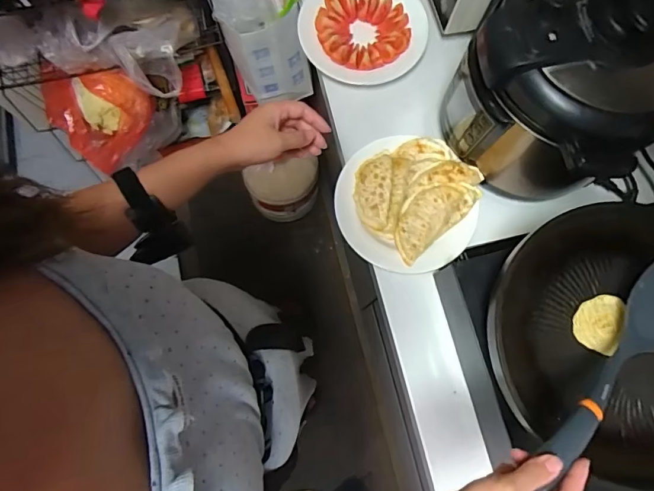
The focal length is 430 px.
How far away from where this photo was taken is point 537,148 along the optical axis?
0.620m

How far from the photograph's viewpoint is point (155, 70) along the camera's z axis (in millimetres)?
923

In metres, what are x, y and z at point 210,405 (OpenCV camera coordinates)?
(-0.086, 0.118, 0.320)

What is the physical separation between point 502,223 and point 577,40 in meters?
0.299

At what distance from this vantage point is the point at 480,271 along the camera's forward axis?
1.933 feet

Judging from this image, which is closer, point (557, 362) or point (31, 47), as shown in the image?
point (557, 362)

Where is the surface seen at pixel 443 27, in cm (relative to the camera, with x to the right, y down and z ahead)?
(20.1, -37.6, 74.9)

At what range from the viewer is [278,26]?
34.67 inches

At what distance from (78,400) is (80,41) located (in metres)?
0.853

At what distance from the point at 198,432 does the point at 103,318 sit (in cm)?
10.3

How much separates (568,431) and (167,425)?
36.6 cm

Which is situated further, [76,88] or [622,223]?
[76,88]

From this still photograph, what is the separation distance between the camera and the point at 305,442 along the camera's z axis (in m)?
1.368

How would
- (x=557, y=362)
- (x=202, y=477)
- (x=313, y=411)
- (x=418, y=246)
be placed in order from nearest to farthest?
1. (x=202, y=477)
2. (x=557, y=362)
3. (x=418, y=246)
4. (x=313, y=411)

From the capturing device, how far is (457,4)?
2.272ft

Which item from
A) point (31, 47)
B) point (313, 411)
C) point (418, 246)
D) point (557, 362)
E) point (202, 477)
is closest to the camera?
point (202, 477)

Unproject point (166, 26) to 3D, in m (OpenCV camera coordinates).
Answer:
(-0.328, -0.447, 0.890)

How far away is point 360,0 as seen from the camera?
764 millimetres

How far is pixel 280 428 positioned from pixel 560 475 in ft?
0.888

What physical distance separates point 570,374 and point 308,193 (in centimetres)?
87.8

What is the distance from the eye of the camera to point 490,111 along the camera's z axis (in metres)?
0.565

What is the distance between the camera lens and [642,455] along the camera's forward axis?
1.617 ft

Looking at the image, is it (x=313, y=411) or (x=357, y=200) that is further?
(x=313, y=411)
